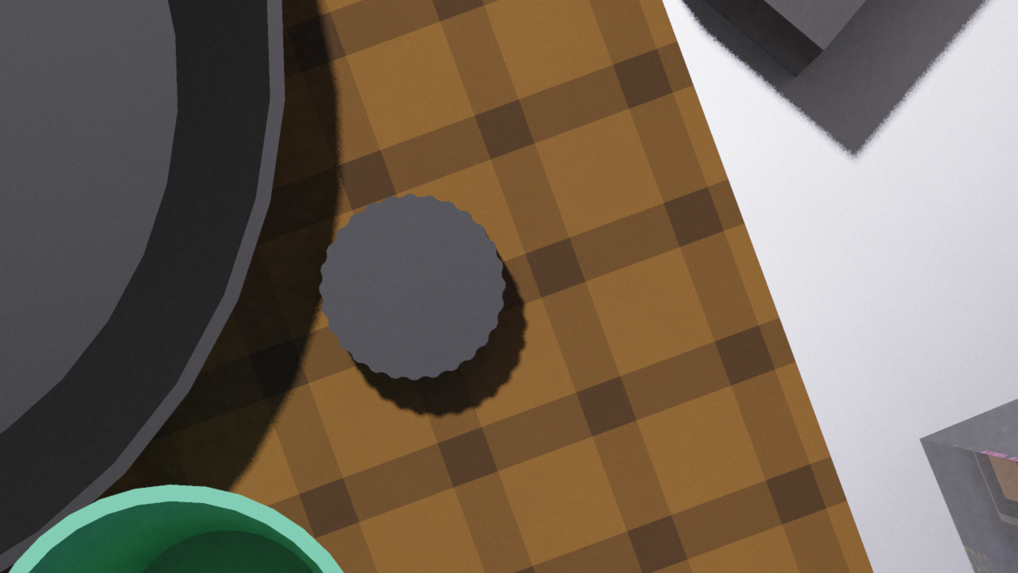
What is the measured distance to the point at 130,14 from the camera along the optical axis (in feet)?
1.906

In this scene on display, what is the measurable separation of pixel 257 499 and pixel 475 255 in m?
0.075

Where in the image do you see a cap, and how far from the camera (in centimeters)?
[412, 286], 56.1 centimeters

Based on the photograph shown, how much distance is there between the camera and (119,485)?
58.3cm

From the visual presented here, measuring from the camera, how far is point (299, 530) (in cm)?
49.1

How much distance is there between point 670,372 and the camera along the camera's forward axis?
22.95 inches

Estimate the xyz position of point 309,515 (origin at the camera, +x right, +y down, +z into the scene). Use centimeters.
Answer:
(-4.3, 5.0, 58.3)

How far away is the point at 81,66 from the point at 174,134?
2.5 cm

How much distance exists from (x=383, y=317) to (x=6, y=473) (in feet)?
0.283

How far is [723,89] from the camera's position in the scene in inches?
23.03

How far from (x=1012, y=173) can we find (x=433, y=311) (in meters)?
0.132

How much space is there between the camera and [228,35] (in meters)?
0.557

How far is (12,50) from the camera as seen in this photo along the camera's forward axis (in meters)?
0.581

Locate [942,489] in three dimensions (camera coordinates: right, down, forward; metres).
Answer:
(0.094, 0.044, 0.579)

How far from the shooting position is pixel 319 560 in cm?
49.1
